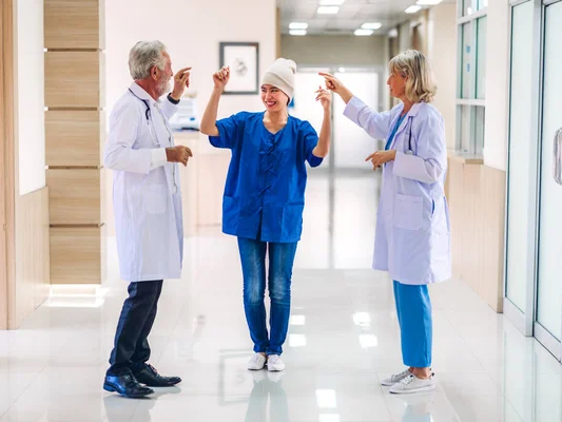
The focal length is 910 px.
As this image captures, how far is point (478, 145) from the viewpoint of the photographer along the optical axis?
796 cm

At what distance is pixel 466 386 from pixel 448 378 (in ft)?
0.51

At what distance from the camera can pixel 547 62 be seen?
5.16 meters

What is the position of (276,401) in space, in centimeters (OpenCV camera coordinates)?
(-2, 86, 413)

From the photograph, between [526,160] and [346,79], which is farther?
[346,79]

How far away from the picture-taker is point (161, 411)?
396 cm

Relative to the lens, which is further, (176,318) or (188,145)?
(188,145)

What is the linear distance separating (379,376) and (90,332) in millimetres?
1848

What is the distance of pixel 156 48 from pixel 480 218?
320 centimetres

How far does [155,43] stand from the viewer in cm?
410

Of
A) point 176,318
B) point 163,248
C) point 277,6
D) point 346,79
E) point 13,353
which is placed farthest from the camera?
point 346,79

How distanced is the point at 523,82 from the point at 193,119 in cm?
497

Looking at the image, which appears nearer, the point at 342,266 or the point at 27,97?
the point at 27,97

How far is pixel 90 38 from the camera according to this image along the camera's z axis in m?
6.36

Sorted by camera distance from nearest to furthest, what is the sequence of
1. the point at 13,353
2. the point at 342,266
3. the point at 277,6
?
the point at 13,353 → the point at 342,266 → the point at 277,6

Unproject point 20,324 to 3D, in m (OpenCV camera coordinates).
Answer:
(-1.60, 0.70, 5.63)

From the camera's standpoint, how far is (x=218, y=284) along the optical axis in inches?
273

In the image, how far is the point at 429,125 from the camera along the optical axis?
13.4ft

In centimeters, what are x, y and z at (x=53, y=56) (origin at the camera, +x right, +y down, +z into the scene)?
(-158, -107, 635)

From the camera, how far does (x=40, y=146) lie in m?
6.25

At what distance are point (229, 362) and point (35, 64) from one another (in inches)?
102

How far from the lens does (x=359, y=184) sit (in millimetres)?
15550

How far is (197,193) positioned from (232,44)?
171 centimetres
